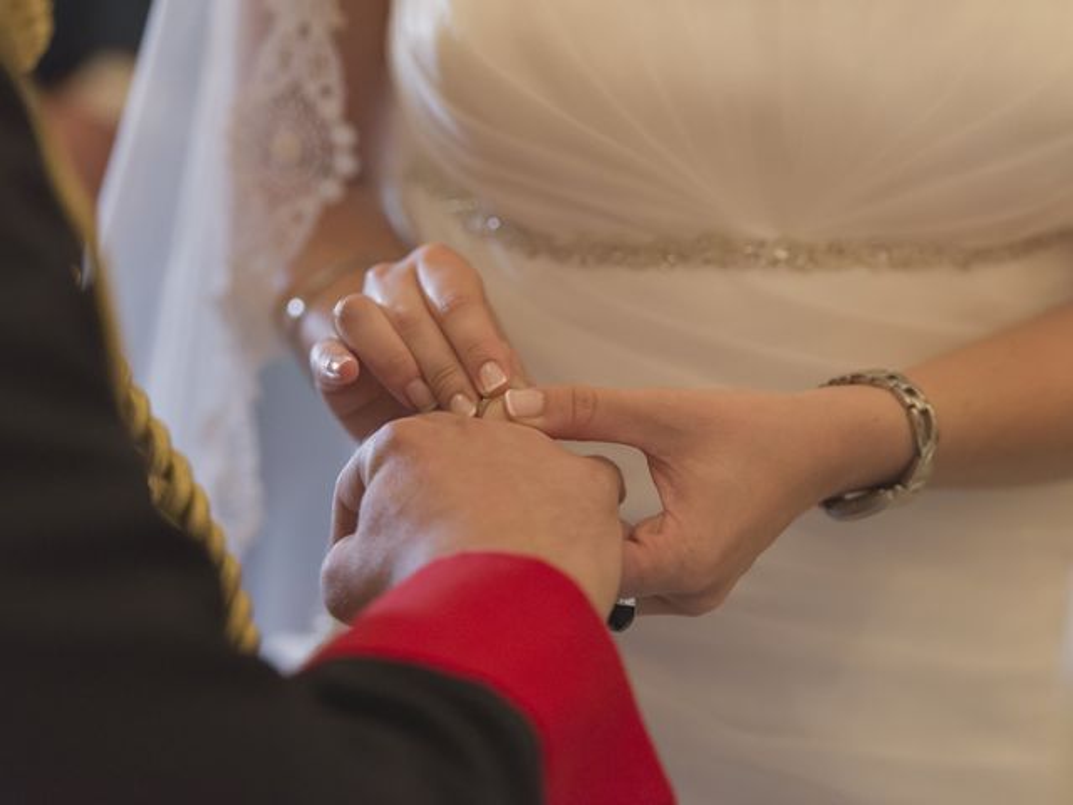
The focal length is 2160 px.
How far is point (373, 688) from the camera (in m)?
0.63
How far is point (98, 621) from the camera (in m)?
0.58
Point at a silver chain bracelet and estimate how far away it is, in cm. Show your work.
Location: (919, 441)
Edge pixels: (876, 514), (907, 379)
Apparent span = √((907 - 876)² + (514 - 379)²) = 139 px
Actual span ≈ 5.8 cm
Depth = focal length × actual span / apparent span = 2160 × 5.8 / 139 = 90.1 cm
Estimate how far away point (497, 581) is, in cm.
67.8
